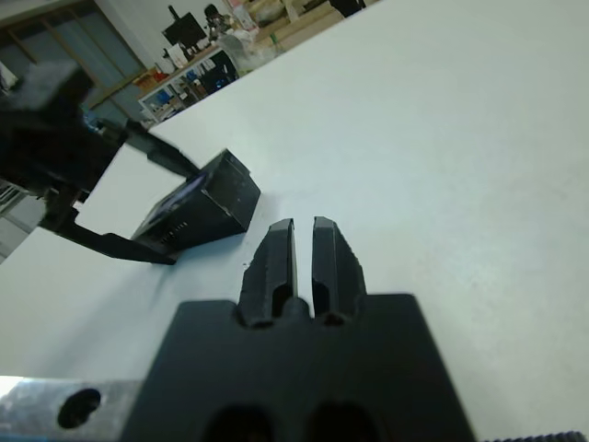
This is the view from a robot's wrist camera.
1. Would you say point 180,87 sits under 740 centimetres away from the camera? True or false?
True.
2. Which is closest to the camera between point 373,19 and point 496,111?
Point 496,111.
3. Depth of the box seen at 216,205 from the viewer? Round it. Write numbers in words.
Nineteen centimetres.
